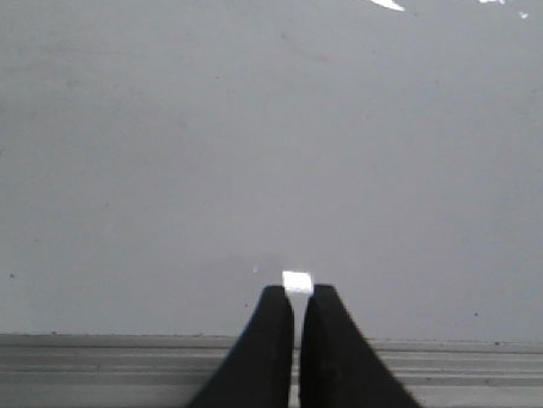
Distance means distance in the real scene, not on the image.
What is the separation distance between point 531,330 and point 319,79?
0.330 feet

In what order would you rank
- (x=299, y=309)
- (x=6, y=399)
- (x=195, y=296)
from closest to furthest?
(x=299, y=309) < (x=6, y=399) < (x=195, y=296)

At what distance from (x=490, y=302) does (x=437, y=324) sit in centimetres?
1.9

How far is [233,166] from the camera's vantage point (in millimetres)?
177

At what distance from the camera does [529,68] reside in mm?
195

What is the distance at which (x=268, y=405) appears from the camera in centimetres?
7.6

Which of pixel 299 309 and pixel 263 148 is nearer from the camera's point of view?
pixel 299 309

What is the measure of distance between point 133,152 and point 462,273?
106 mm

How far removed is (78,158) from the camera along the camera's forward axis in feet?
0.562

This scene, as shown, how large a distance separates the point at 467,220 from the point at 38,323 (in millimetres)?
127

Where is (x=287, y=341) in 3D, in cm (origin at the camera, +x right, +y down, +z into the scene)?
(0.3, 2.2, 9.5)

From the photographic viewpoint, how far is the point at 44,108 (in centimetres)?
17.2

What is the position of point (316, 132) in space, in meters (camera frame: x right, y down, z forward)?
(0.014, -0.022, 0.182)

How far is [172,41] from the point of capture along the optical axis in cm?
17.8

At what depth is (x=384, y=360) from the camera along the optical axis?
0.167m

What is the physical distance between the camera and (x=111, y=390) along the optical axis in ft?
0.480

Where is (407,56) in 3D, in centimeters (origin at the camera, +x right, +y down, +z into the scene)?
(4.4, -4.8, 18.9)

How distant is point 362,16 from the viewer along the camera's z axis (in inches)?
7.37

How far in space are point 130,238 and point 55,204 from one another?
0.023 metres

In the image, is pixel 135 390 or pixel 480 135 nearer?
pixel 135 390

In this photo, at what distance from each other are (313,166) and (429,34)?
61 millimetres

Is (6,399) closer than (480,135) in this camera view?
Yes

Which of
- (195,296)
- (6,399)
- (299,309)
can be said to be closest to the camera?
(299,309)
